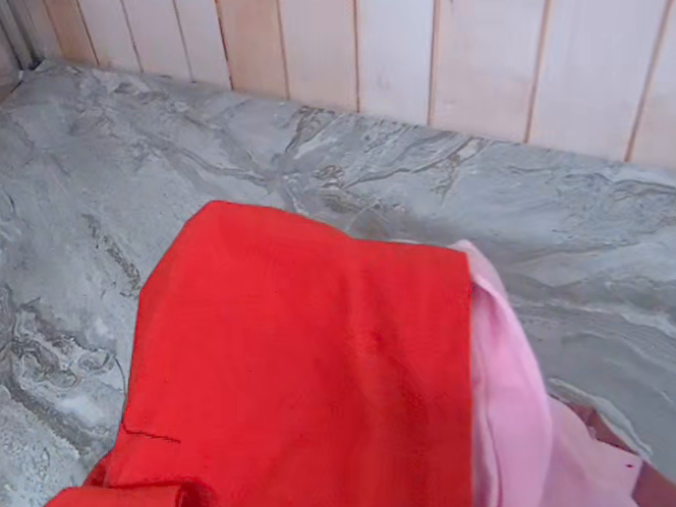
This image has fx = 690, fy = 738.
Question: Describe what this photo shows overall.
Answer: Pieces of fabric lie on a grey surface with a swirling, marble-like pattern. A bright red cloth is in front, with pink cloth showing at its right side. Behind the surface is a wall of pale vertical panels.

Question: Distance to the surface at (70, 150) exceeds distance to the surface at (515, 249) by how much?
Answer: around 12.4 centimeters

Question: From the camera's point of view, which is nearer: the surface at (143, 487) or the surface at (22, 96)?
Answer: the surface at (143, 487)

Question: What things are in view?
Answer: A red cloth, a pink cloth, a grey marble-patterned surface and a pale panelled wall.

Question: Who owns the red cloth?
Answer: The photo can't tell me that.

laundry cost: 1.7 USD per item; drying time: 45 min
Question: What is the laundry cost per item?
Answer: 1.7 USD per item

